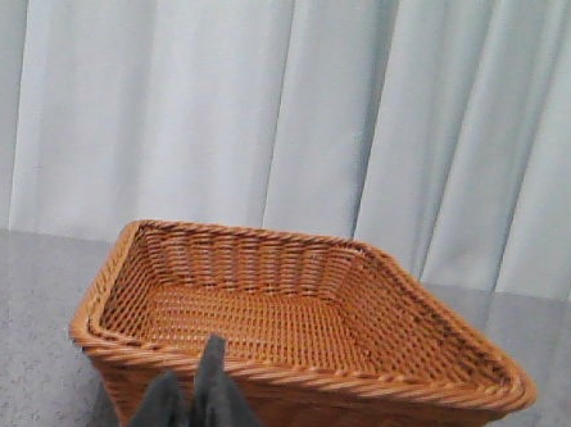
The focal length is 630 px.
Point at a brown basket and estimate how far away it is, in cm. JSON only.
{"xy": [341, 353], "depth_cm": 48.4}
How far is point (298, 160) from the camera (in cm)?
76.1
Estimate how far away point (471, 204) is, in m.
0.780
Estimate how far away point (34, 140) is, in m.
0.769
